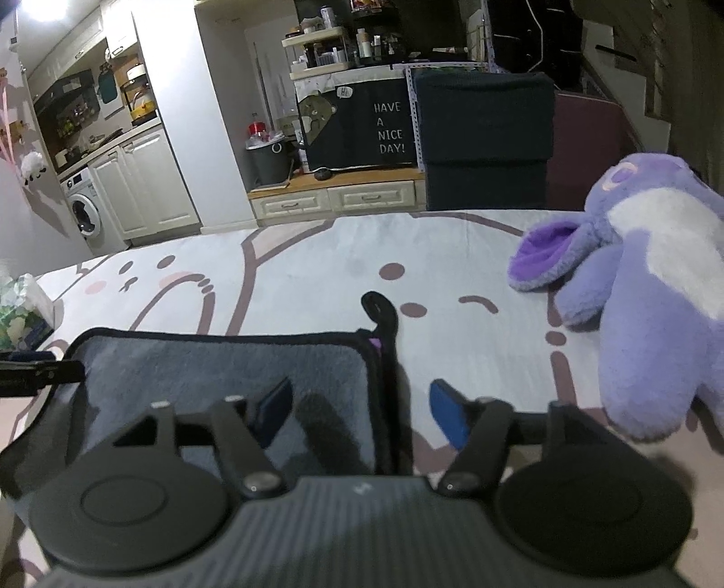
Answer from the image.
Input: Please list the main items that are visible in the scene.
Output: Plush toy, grey cloth, patterned cover, cabinets, washing machine, chalkboard-style sign, shelves
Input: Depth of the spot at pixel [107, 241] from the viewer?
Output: Estimated at 225 centimetres.
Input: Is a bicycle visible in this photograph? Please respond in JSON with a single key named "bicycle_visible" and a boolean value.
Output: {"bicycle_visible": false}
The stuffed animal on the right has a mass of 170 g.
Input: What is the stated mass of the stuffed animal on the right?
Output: The stated mass of the stuffed animal is 170 g.
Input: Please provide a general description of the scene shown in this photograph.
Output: The photograph shows an indoor living space viewed across a surface covered with a pale, cartoon-patterned cloth, on which a dark grey piece of fabric with black edging and a soft toy are resting. Cabinets, a washing machine and shelves are visible in the background. Part of a dark mechanical gripper appears along the bottom edge.
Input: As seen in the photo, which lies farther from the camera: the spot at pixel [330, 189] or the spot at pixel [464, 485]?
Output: The spot at pixel [330, 189] is the farther one.
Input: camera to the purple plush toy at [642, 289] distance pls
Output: I'd say 12 centimetres.
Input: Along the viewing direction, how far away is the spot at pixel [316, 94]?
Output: Looks like 154 centimetres.
